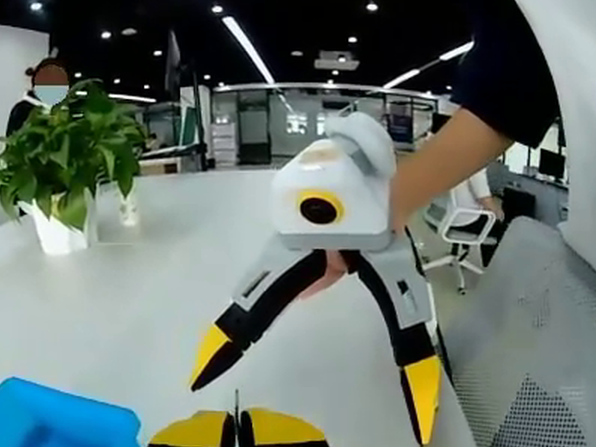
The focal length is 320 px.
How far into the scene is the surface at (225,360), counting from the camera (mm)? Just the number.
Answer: 202
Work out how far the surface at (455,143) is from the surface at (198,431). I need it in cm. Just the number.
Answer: 29.5
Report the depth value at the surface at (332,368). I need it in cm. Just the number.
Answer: 26.8
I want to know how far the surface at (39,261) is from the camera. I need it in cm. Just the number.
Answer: 46.7
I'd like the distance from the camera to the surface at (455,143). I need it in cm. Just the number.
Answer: 26.6
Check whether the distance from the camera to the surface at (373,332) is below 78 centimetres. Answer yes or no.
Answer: yes
